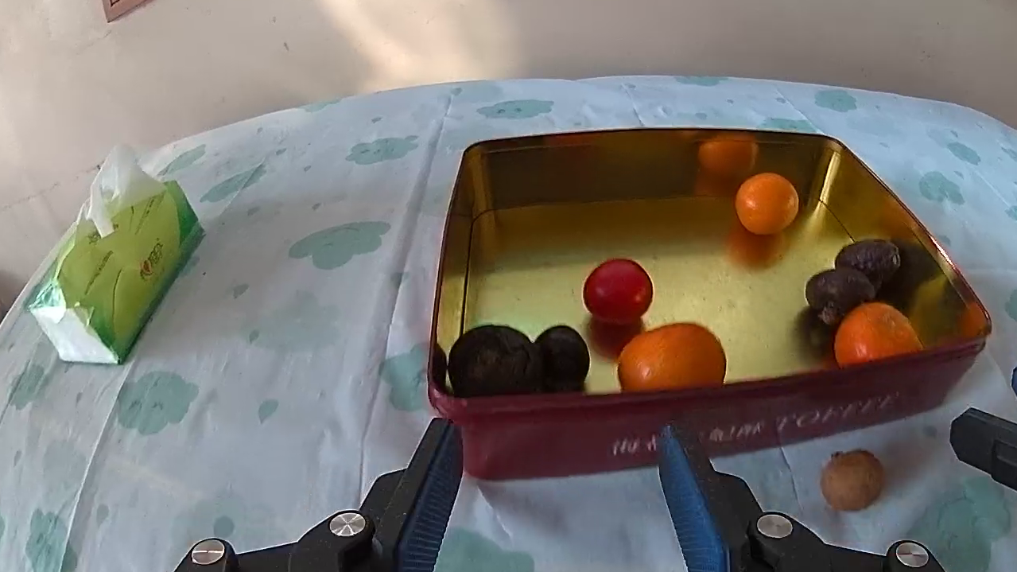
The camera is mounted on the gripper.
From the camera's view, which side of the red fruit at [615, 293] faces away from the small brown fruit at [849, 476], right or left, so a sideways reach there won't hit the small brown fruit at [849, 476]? Left
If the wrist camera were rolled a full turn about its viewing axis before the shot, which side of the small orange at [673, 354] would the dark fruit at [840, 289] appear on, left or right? Right
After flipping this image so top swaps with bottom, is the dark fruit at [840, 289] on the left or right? Right
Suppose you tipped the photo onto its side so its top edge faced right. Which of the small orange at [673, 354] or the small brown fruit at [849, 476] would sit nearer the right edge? The small orange
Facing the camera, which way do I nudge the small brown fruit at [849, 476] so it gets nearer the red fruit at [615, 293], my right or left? Right
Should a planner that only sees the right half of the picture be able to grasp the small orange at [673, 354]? Yes
